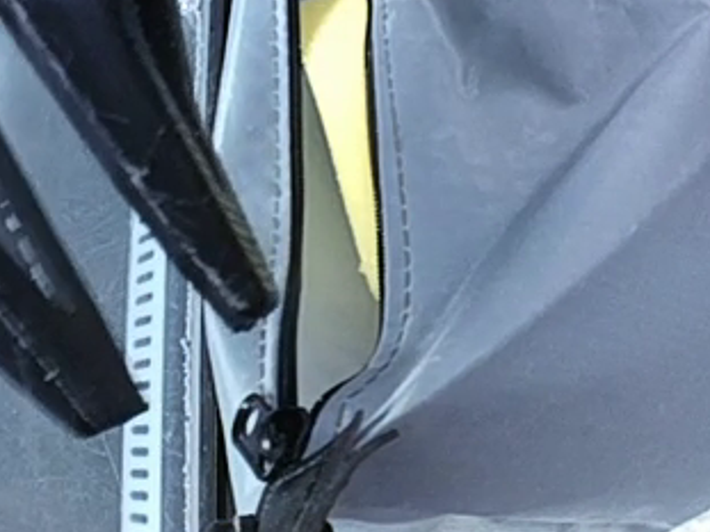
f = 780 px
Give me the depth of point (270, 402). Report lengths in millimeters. 103 mm.
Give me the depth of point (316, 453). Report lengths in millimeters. 88 mm.
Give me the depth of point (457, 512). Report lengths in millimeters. 104 mm.
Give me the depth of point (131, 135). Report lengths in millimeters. 76 mm.
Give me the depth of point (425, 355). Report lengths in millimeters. 90 mm.
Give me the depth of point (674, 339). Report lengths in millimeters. 104 mm.
